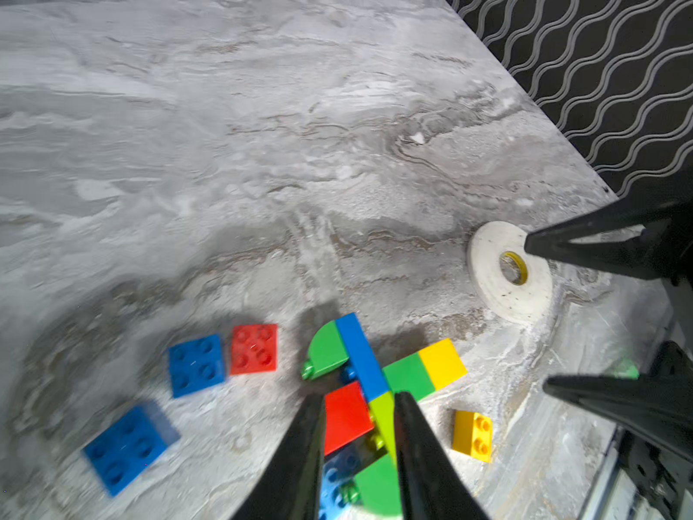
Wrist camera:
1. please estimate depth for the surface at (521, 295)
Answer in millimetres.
336 millimetres.
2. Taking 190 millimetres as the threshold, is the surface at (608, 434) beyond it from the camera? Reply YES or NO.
YES.
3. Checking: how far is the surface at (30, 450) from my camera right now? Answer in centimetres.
20.1 centimetres.
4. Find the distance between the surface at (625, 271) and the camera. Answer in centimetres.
16.2 centimetres.
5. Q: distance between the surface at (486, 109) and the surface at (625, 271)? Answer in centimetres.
39.0 centimetres.
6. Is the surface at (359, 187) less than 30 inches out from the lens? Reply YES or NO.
YES.
